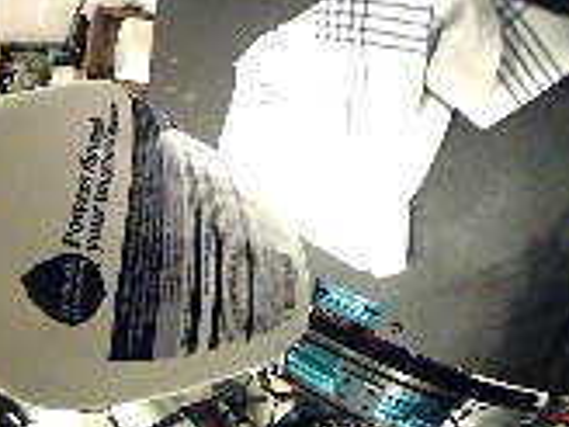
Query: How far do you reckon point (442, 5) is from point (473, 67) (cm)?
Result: 5.3 centimeters
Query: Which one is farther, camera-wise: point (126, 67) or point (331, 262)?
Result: point (126, 67)
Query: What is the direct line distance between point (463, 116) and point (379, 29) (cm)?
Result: 10.8 centimeters
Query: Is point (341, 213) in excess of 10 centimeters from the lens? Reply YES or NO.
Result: YES
